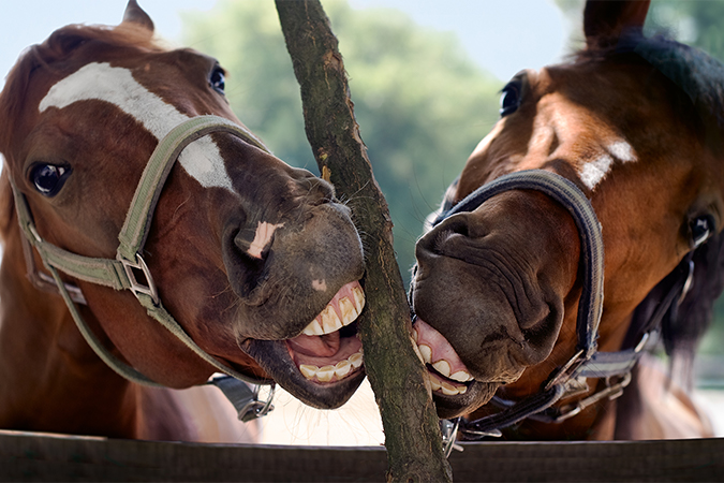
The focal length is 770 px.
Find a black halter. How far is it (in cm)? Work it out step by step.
Pixel: (584, 324)
Endpoints: (560, 421), (571, 183)
Span in pixels = √((571 − 560)² + (421 − 183)²) = 238 px
Physical span ≈ 21.3 cm
Distance from the camera = focal length × physical span ÷ span in pixels = 770 × 21.3 ÷ 238 = 68.9 cm
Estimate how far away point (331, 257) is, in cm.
53.1
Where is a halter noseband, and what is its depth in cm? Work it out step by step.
Pixel: (136, 264)
Endpoints: (153, 150), (241, 419)
Span in pixels = √((241 − 153)² + (419 − 150)²) = 283 px
Physical span ≈ 23.6 cm
Distance from the camera = focal length × physical span ÷ span in pixels = 770 × 23.6 ÷ 283 = 64.2 cm
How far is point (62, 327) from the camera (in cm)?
76.4
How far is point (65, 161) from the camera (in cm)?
65.5
